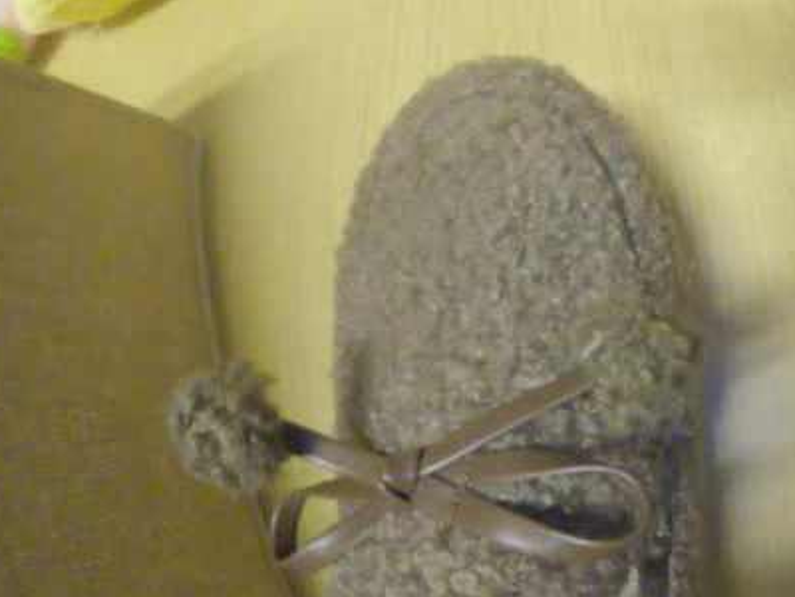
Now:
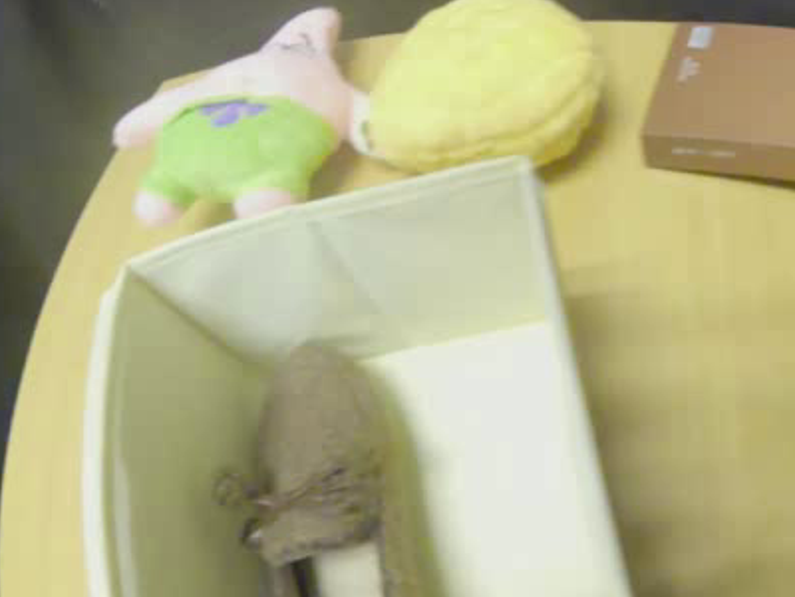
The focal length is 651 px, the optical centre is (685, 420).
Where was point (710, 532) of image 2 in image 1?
hidden
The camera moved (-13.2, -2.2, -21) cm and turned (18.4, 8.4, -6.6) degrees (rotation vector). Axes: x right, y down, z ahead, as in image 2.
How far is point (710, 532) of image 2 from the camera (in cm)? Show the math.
Match in image 1: hidden, so can't triangulate
Depth by eye ≈ 37.0 cm
